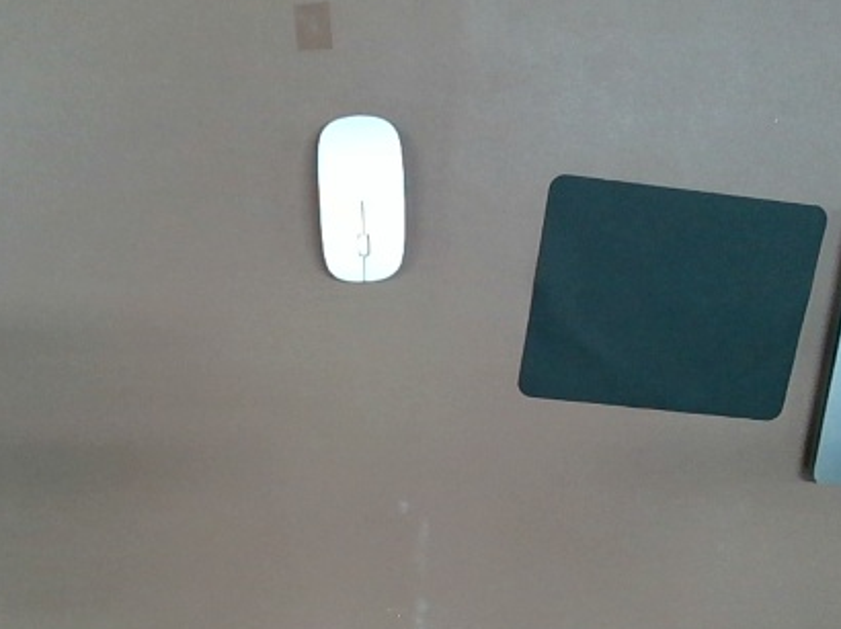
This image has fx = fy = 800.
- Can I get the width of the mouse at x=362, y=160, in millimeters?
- Around 57 mm, I'd say.
